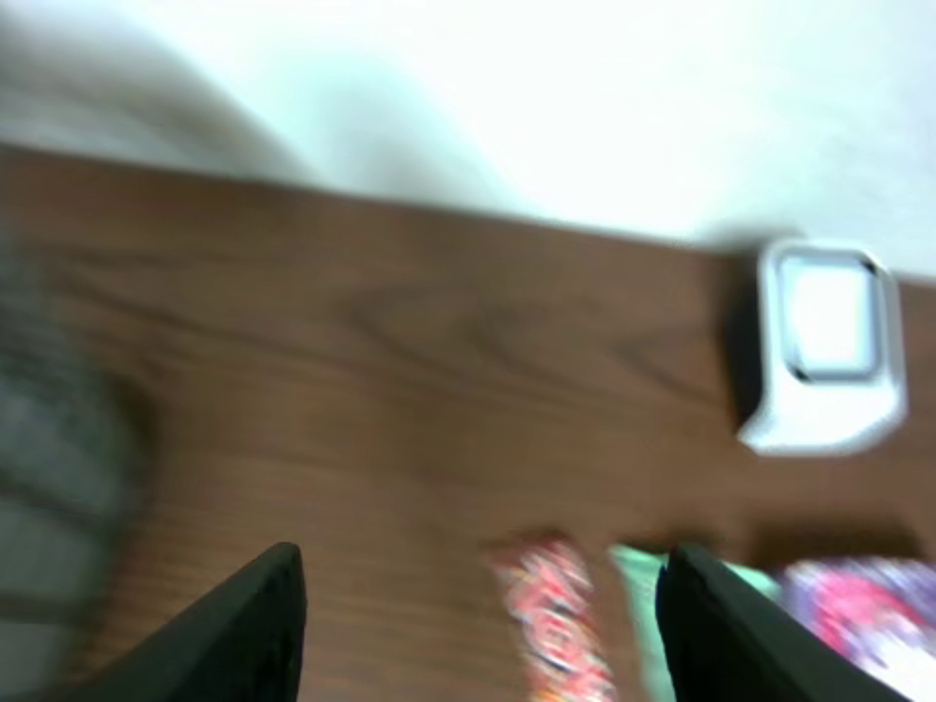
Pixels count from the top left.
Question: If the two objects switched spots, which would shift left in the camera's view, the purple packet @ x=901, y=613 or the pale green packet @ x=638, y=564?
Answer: the purple packet

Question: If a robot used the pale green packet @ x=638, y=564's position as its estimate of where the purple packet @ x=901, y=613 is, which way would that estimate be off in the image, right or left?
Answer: left

